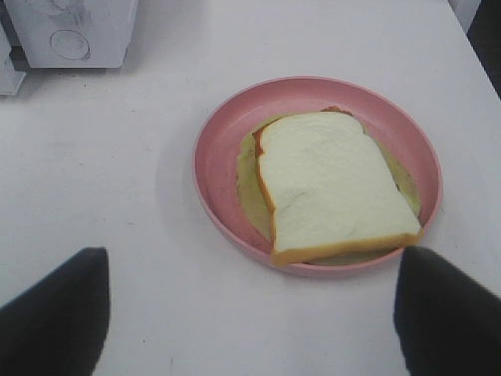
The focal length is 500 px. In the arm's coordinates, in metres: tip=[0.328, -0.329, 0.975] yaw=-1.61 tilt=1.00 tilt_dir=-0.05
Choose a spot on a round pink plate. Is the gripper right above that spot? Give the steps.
Round pink plate: at (216, 154)
Spot straight below the gripper: below the picture
Error right in the picture ≈ -0.022 m
Error up in the picture ≈ 0.221 m
Picture right, in the arm's axes = (cos(yaw), sin(yaw)) = (cos(-1.61), sin(-1.61)) = (-0.039, -0.999)
Picture up, in the arm's axes = (-sin(yaw), cos(yaw)) = (0.999, -0.039)
Move = error right * picture right + error up * picture up = -0.022 * (-0.039, -0.999) + 0.221 * (0.999, -0.039) = (0.222, 0.013) m
New position = tip + move = (0.328, -0.329) + (0.222, 0.013) = (0.550, -0.316) m
Length of the move = sqrt(0.222^2 + 0.013^2) = 0.222 m
Lined up (within 0.02 m)? 0.222 >= 0.02, so no
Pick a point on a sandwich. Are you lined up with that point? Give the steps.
Sandwich: at (330, 184)
Spot straight below the gripper: below the picture
Error right in the picture ≈ 0.068 m
Error up in the picture ≈ 0.160 m
Picture right, in the arm's axes = (cos(yaw), sin(yaw)) = (cos(-1.61), sin(-1.61)) = (-0.039, -0.999)
Picture up, in the arm's axes = (-sin(yaw), cos(yaw)) = (0.999, -0.039)
Move = error right * picture right + error up * picture up = 0.068 * (-0.039, -0.999) + 0.160 * (0.999, -0.039) = (0.157, -0.074) m
New position = tip + move = (0.328, -0.329) + (0.157, -0.074) = (0.485, -0.403) m
Length of the move = sqrt(0.157^2 + (-0.074)^2) = 0.174 m
Lined up (within 0.02 m)? 0.174 >= 0.02, so no
